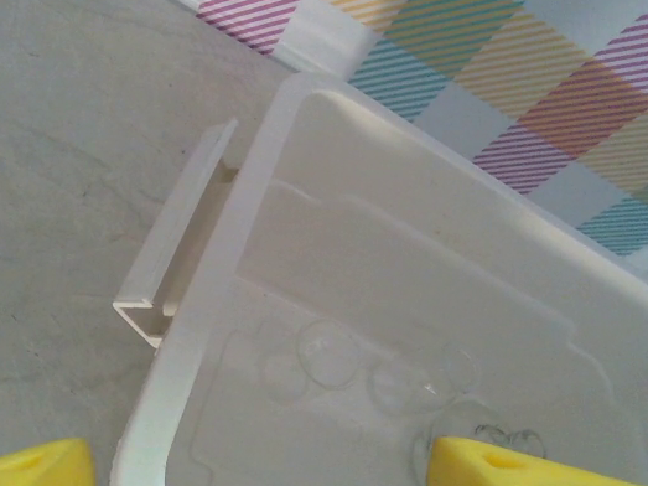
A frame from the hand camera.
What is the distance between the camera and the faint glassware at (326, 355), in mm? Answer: 379 mm
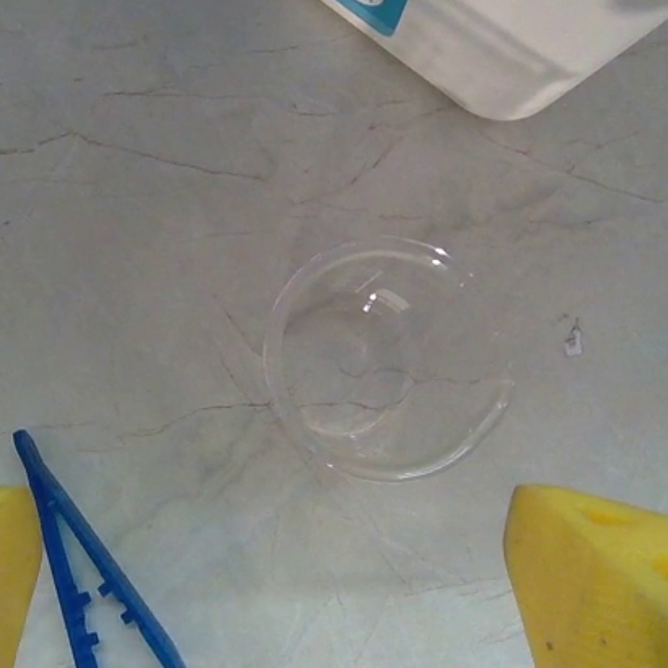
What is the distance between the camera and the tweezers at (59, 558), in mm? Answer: 168 mm
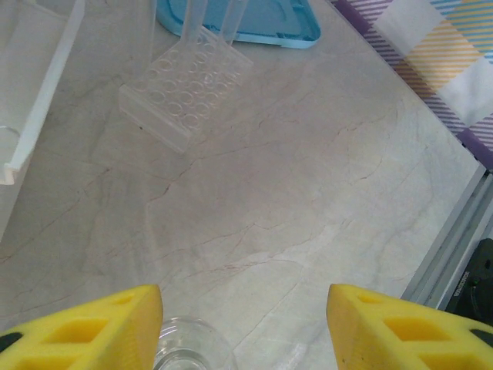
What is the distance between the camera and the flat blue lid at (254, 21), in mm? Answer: 421 mm
